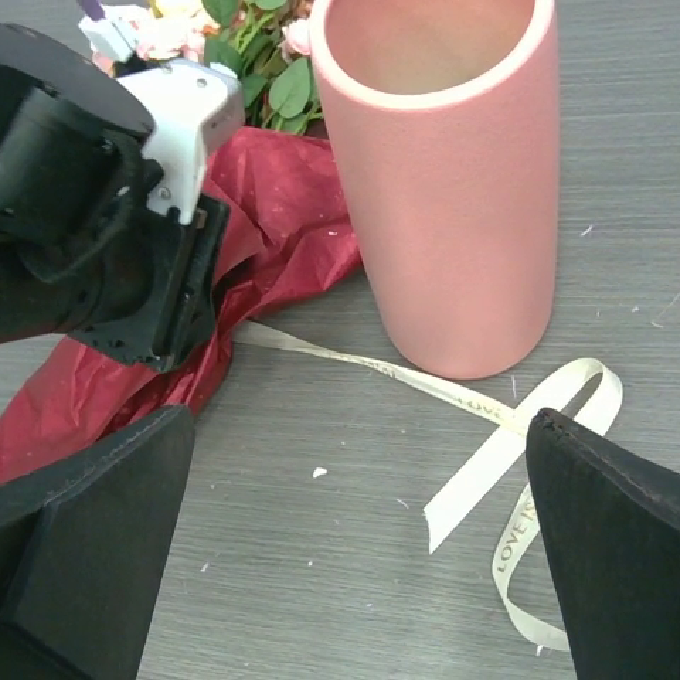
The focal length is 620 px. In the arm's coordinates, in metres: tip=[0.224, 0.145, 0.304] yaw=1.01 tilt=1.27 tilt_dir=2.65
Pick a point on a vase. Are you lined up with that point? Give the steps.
Vase: pixel (438, 67)
Going straight down, the gripper lands at: (454, 532)
Gap right in the image ≈ 0.022 m, ignoring height (the point only appears left of the landing spot because of the viewpoint)
Gap up in the image ≈ 0.184 m
Image right, in the arm's axes = (cos(yaw), sin(yaw)) = (cos(1.01), sin(1.01)) = (0.532, 0.847)
Image up, in the arm's axes = (-sin(yaw), cos(yaw)) = (-0.847, 0.532)
Move = gap right × image right + gap up × image up = 0.022 × (0.532, 0.847) + 0.184 × (-0.847, 0.532) = (-0.144, 0.117) m
Goal = tip + move = (0.224, 0.145) + (-0.144, 0.117) = (0.080, 0.262) m
Distance to move = √((-0.144)² + 0.117²) = 0.186 m
Lined up (within 0.02 m)? 0.186 ≥ 0.02, so no
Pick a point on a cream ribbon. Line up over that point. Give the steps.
Cream ribbon: pixel (560, 388)
Going straight down, the gripper lands at: (454, 532)
Gap right in the image ≈ 0.079 m
Gap up in the image ≈ 0.094 m
Image right, in the arm's axes = (cos(yaw), sin(yaw)) = (cos(1.01), sin(1.01)) = (0.532, 0.847)
Image up, in the arm's axes = (-sin(yaw), cos(yaw)) = (-0.847, 0.532)
Move = gap right × image right + gap up × image up = 0.079 × (0.532, 0.847) + 0.094 × (-0.847, 0.532) = (-0.038, 0.117) m
Goal = tip + move = (0.224, 0.145) + (-0.038, 0.117) = (0.186, 0.262) m
Distance to move = √((-0.038)² + 0.117²) = 0.123 m
Lined up before moving (within 0.02 m)? 0.123 ≥ 0.02, so no
